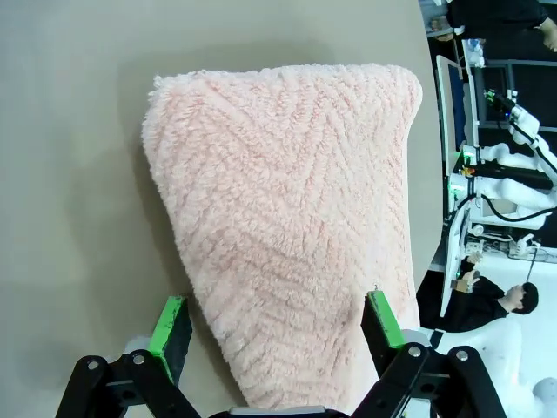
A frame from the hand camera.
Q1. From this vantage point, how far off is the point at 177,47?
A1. 134 millimetres.

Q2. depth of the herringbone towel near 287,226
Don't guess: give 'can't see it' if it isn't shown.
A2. 127 millimetres.

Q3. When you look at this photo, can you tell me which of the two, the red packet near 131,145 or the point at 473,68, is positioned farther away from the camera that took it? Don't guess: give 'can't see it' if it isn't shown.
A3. can't see it

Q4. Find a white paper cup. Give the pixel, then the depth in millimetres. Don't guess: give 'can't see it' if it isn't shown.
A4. can't see it

